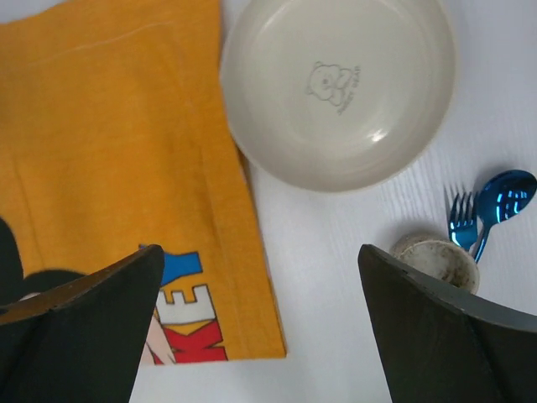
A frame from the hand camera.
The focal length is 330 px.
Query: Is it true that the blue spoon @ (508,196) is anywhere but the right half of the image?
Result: no
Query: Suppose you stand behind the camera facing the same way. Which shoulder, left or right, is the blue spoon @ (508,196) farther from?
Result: left
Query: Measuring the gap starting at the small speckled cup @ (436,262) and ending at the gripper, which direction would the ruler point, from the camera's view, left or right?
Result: left
